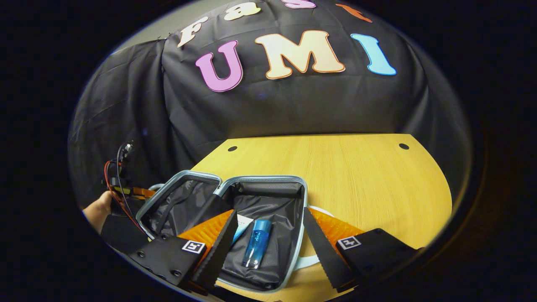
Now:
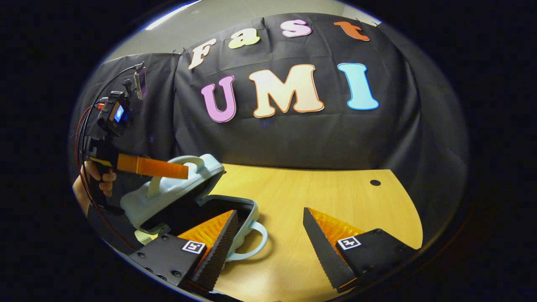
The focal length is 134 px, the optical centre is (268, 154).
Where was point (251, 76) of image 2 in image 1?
[257, 40]
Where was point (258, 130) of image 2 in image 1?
[272, 94]
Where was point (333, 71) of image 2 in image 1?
[347, 39]
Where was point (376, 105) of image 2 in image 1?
[393, 71]
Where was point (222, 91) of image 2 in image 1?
[223, 58]
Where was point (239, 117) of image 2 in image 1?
[247, 81]
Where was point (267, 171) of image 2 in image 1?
[289, 141]
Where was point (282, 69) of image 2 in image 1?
[292, 34]
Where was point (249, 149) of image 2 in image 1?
[264, 117]
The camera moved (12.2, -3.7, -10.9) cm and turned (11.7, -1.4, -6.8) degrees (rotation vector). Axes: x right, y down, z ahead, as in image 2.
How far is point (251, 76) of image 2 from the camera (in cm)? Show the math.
In image 1: (257, 40)
Lens distortion: too large to triangulate
Depth by eye ~ 64.1 cm
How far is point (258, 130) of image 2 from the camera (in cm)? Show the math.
In image 1: (272, 94)
Lens distortion: too large to triangulate
Depth by eye ~ 73.0 cm
